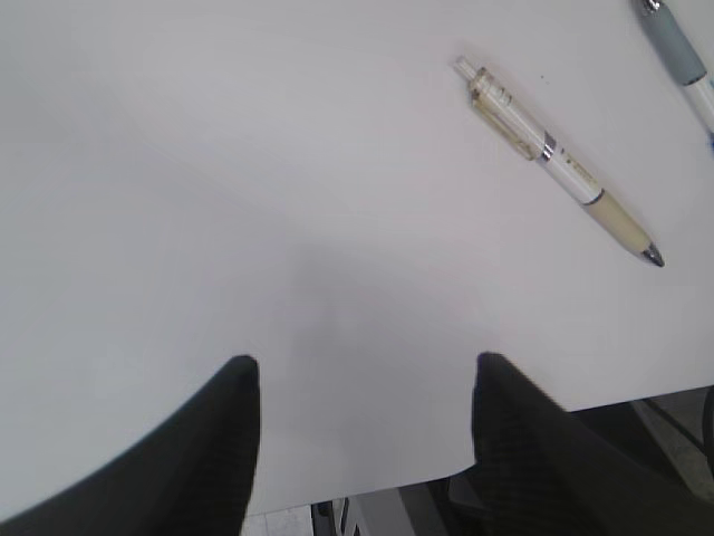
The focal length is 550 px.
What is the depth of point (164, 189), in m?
0.251
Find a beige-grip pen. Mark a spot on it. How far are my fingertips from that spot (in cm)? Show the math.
Where the fingertips would meet: pixel (368, 393), depth: about 12.0 cm
Beige-grip pen: pixel (497, 105), depth: about 25.7 cm
Forward = object depth - fingertip depth = 25.7 - 12.0 = 13.7 cm
Right of the fingertips: about 6.3 cm
Down from the fingertips: about -9.9 cm
Straight-line distance = sqrt(forward^2 + right^2 + down^2) = sqrt(13.7^2 + 6.3^2 + (-9.9)^2) = 18.0 cm
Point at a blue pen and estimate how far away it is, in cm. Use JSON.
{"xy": [681, 58], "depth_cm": 26.8}
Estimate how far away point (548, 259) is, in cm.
28.6
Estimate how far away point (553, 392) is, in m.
0.301
